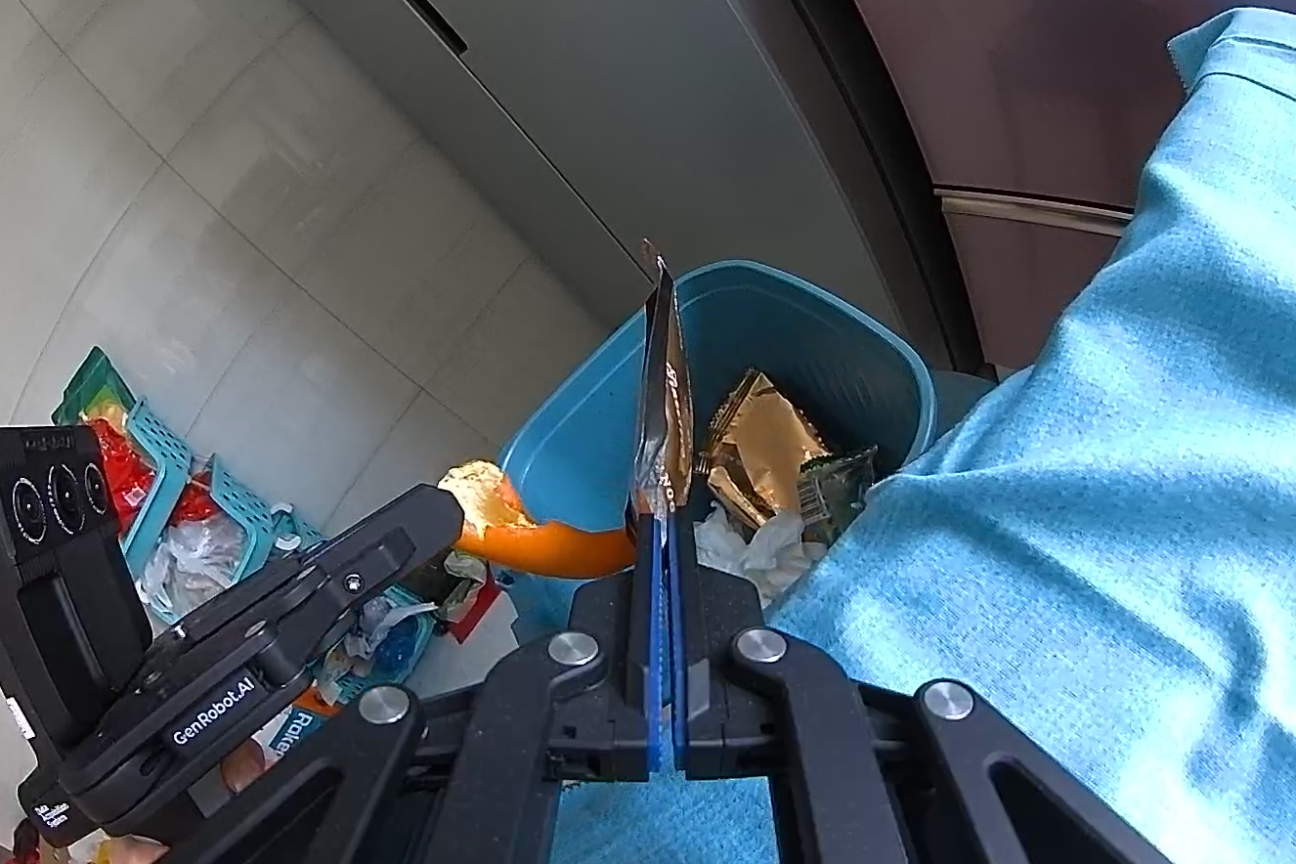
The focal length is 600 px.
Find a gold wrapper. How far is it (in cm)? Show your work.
Pixel: (758, 437)
Edges: (716, 497), (801, 413)
Size in the image = √((801 − 716)² + (497 − 413)²) = 120 px
Actual size ≈ 6.6 cm
Distance = focal length × actual size / size in the image = 600 × 6.6 / 120 = 33.0 cm
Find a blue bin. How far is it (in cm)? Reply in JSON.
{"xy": [856, 379], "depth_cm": 27.6}
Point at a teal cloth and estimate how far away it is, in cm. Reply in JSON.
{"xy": [1073, 520], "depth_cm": 9.5}
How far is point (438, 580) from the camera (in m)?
1.24
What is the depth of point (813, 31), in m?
0.47
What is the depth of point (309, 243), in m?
1.03
